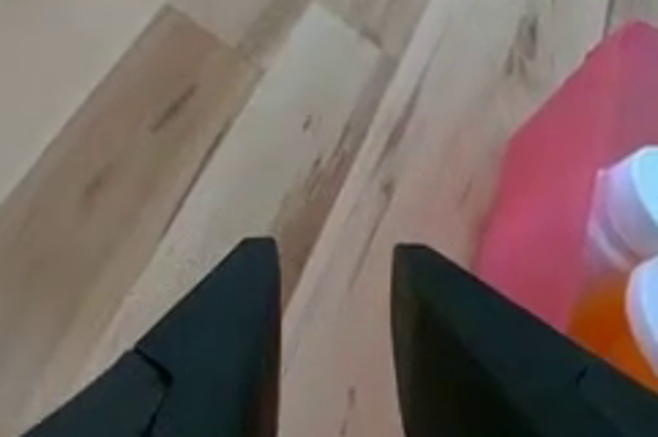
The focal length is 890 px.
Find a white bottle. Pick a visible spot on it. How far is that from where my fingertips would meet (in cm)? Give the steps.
Where the fingertips would meet: pixel (347, 291), depth: about 11.0 cm
White bottle: pixel (656, 214), depth: about 26.8 cm
Forward = object depth - fingertip depth = 26.8 - 11.0 = 15.8 cm
Right of the fingertips: about 10.9 cm
Down from the fingertips: about 0.5 cm
Straight-line distance = sqrt(forward^2 + right^2 + down^2) = sqrt(15.8^2 + 10.9^2 + 0.5^2) = 19.2 cm
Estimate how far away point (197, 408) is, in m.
0.067
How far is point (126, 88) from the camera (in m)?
0.288
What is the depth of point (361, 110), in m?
0.335
